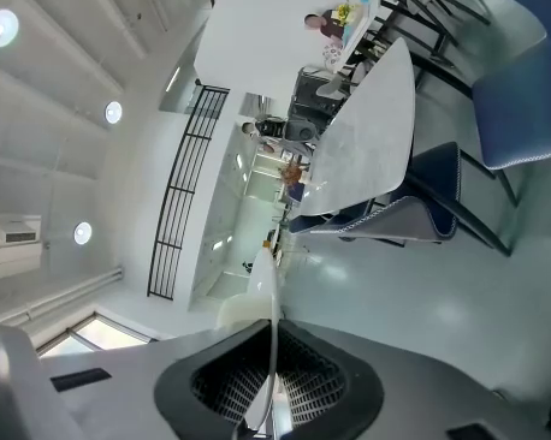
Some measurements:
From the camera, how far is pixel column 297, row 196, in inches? 67
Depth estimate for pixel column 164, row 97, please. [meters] 4.58
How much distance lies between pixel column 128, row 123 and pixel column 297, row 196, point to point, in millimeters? 5816
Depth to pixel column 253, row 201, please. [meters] 7.31
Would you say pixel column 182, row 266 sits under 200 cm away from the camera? Nope.
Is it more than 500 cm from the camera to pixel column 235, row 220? Yep.
